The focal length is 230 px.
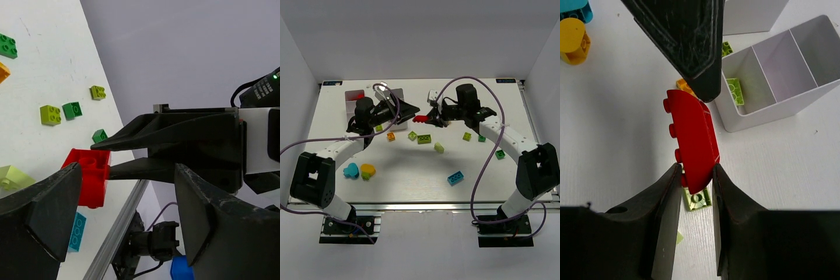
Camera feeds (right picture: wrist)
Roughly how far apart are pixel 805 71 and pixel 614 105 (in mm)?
283

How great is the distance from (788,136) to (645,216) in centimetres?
36.7

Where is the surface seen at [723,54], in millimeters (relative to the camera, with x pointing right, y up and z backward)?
(41, 147, -393)

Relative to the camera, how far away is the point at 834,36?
29.7cm

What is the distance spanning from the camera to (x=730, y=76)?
38.4 cm

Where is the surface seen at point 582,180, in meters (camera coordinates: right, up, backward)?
(-0.163, -0.057, -0.319)

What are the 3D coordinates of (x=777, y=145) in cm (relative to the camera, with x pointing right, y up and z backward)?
(13.2, -0.8, -38.2)

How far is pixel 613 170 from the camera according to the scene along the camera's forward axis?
33.0cm

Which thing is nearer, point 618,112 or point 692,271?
point 692,271

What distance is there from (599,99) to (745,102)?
0.762 ft

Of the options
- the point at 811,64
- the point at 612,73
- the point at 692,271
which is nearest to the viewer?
the point at 692,271

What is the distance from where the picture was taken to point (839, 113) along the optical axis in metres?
0.42

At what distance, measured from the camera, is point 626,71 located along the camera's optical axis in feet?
1.25

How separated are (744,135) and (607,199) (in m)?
0.23

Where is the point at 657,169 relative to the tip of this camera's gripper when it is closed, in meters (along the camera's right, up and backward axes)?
(-0.061, -0.025, -0.191)

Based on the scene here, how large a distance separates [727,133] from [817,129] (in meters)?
0.17

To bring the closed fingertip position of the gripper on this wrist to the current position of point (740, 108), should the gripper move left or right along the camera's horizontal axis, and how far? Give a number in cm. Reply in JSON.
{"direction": "right", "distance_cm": 7.0}

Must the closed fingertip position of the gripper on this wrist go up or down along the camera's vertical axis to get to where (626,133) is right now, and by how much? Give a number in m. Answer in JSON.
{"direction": "up", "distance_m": 0.028}

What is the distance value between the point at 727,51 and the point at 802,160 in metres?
0.23

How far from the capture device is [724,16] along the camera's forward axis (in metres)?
0.38

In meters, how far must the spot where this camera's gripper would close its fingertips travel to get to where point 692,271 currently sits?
0.22

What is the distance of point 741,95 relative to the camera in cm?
36.9

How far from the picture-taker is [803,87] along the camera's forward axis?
1.015 feet

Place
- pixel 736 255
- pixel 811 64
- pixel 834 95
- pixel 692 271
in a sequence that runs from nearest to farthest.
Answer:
pixel 736 255 < pixel 692 271 < pixel 811 64 < pixel 834 95

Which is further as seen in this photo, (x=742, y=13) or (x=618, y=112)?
(x=742, y=13)

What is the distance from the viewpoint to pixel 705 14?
78mm

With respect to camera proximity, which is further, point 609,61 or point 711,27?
point 609,61
